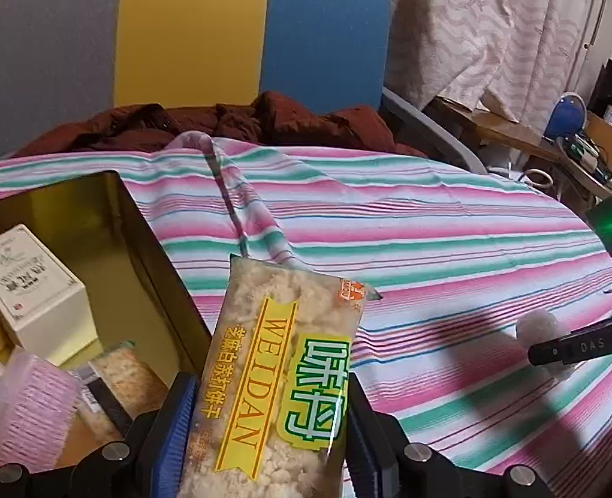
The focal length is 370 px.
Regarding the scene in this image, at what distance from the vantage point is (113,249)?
0.28 m

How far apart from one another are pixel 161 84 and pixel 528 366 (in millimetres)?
925

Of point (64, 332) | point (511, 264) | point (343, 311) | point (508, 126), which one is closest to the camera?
point (343, 311)

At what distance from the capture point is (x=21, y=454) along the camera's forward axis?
0.349ft

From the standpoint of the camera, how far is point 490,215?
0.50 metres

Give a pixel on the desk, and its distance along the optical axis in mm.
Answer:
(424, 248), 389 mm

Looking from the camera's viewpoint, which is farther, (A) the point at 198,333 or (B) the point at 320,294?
(A) the point at 198,333

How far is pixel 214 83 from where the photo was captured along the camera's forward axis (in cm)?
85.1

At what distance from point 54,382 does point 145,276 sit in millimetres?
138

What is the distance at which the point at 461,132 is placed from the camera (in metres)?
0.97

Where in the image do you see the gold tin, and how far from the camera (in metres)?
(154, 248), 0.225 metres

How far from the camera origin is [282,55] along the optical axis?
872mm

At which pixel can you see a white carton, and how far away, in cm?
(34, 290), 16.8 cm

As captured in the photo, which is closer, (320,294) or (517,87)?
(320,294)

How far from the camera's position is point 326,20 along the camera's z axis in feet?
2.84

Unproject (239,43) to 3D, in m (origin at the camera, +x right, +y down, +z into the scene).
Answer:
(-0.153, -0.524, 0.822)

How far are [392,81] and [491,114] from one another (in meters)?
0.41

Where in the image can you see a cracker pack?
(124, 386)

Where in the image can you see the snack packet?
(274, 422)

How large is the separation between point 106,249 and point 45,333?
125mm

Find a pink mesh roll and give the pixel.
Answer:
(31, 419)

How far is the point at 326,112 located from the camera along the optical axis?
3.231 feet

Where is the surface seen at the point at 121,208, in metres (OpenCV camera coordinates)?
(-0.155, -0.037, 0.285)
